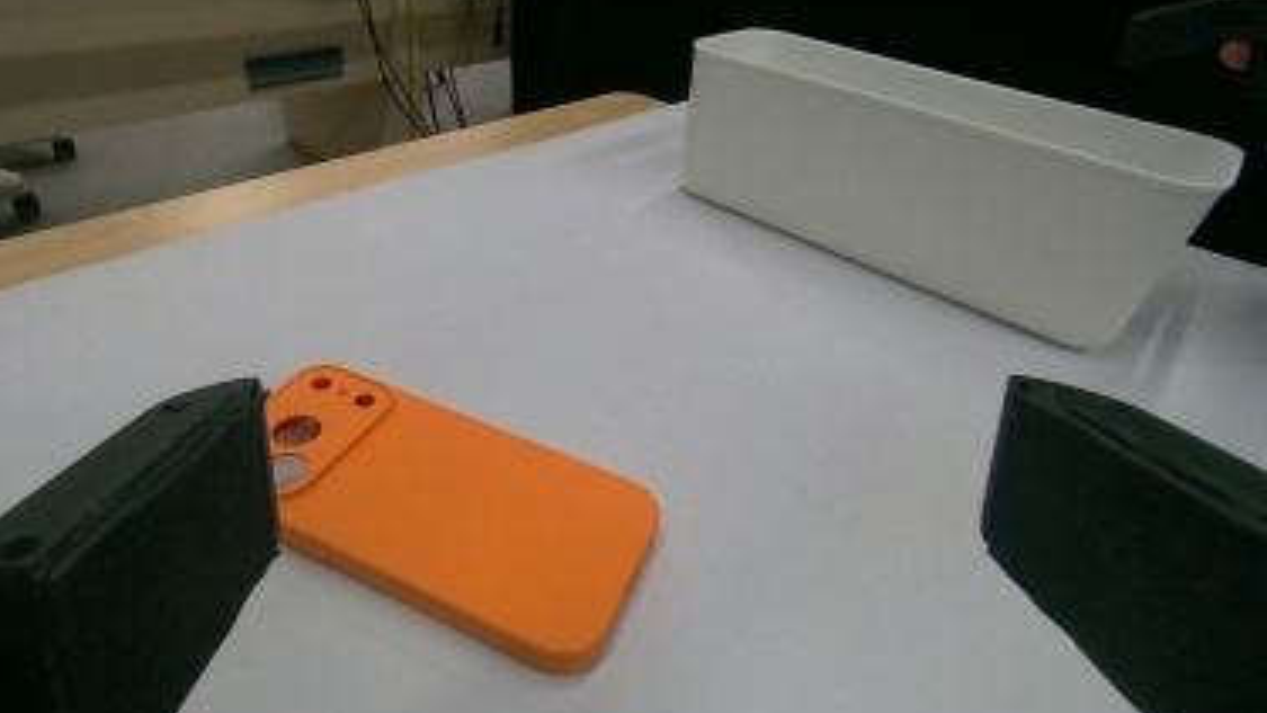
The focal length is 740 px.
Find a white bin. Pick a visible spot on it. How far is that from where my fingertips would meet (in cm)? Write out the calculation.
Where the fingertips would meet: at (614, 407), depth ≈ 11.4 cm
White bin: at (951, 190), depth ≈ 37.4 cm
Forward = object depth − fingertip depth = 37.4 − 11.4 = 26.0 cm
Right of the fingertips ≈ 19.5 cm
Down from the fingertips ≈ -9.3 cm
Straight-line distance = √(forward² + right² + down²) = √(26.0² + 19.5² + (-9.3)²) = 33.8 cm
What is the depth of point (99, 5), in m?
1.181
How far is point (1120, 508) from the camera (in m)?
0.072
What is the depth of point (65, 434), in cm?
26.8
